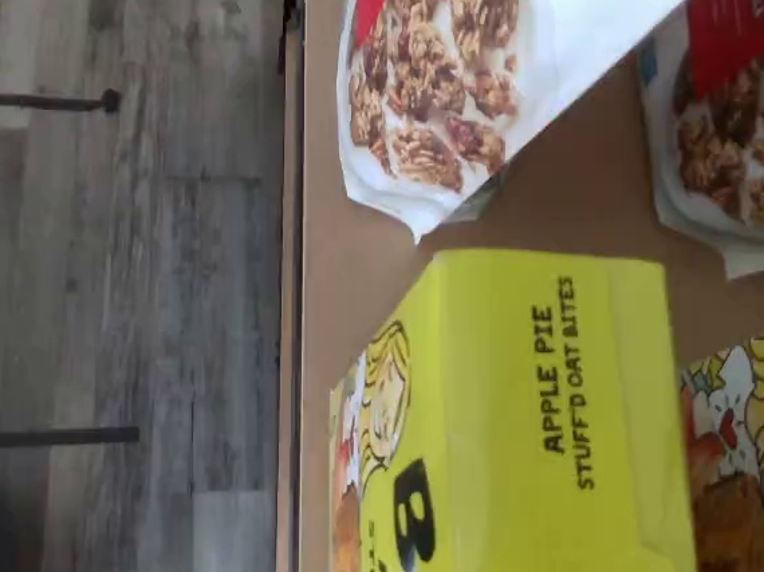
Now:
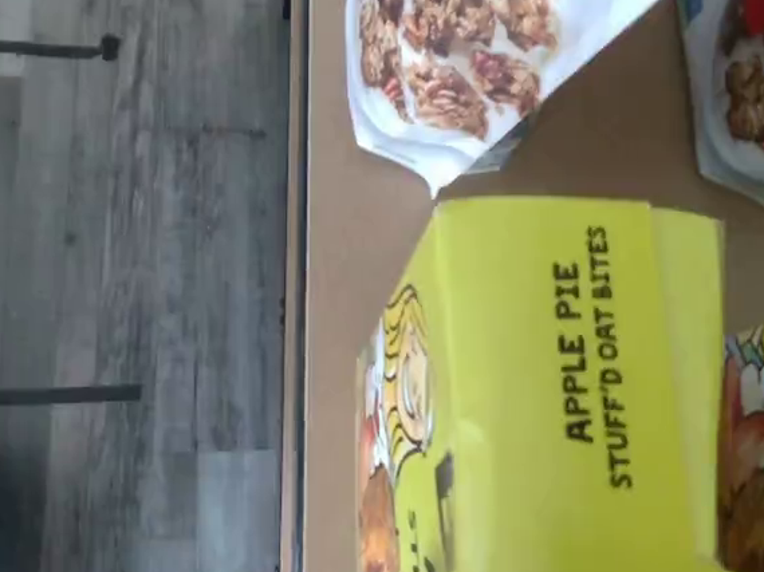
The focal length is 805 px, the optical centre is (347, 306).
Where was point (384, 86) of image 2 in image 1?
[370, 146]
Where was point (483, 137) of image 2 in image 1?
[459, 190]
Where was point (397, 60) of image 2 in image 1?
[382, 124]
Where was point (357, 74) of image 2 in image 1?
[347, 135]
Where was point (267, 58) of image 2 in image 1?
[263, 110]
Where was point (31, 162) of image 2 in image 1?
[34, 210]
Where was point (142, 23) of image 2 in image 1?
[143, 77]
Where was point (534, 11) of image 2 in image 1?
[497, 86]
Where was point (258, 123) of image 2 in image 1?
[253, 171]
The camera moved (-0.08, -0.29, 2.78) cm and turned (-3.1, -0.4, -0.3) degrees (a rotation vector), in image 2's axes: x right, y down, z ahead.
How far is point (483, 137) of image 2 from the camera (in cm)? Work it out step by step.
In image 1: (459, 190)
Lens distortion: small
With the camera's turn undone = (459, 190) rotated by (3.1, 0.4, 0.3) degrees = (467, 146)
Disparity in x = 467 - 483 = -16 px
Pixels from centre = 467 - 347 = 120 px
Depth = (focal length × move right - pixels from centre × move ahead) / disparity = (805 × (-0.08) - 120 × 2.78) / (-16) = (-64.4 - 333.6) / (-16) = -398 / (-16) = 24.9 cm
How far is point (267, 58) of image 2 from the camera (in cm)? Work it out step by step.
In image 1: (263, 110)
Lens distortion: small
With the camera's turn undone = (263, 110) rotated by (3.1, 0.4, 0.3) degrees = (269, 63)
Disparity in y = 63 - 58 = 5 px, too small to triangulate
Depth by eye ≈ 111.2 cm
